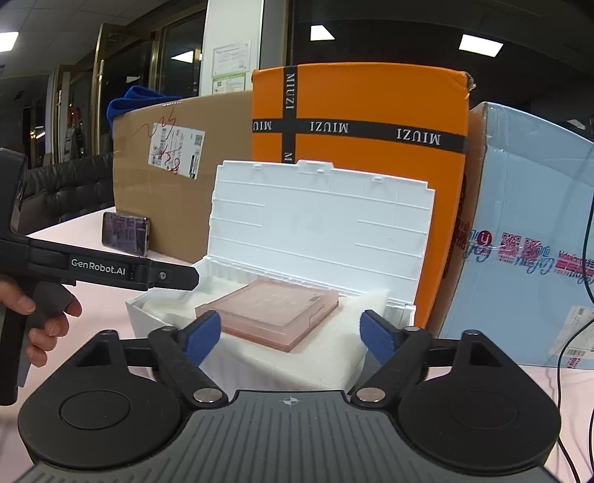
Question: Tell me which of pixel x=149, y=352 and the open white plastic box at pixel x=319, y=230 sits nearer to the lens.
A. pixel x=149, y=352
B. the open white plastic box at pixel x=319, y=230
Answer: A. pixel x=149, y=352

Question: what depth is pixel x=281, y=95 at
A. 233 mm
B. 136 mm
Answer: A. 233 mm

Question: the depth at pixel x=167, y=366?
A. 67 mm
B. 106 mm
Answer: A. 67 mm

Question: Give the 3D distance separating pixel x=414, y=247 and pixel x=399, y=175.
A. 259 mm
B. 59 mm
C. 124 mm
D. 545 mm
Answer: B. 59 mm

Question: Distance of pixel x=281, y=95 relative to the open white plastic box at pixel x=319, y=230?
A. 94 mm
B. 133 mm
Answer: B. 133 mm

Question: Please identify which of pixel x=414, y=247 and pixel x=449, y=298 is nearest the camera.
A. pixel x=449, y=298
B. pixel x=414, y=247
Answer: B. pixel x=414, y=247

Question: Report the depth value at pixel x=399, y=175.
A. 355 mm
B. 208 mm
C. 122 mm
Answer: B. 208 mm

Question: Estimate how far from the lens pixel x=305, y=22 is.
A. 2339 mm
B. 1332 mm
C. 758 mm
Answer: A. 2339 mm

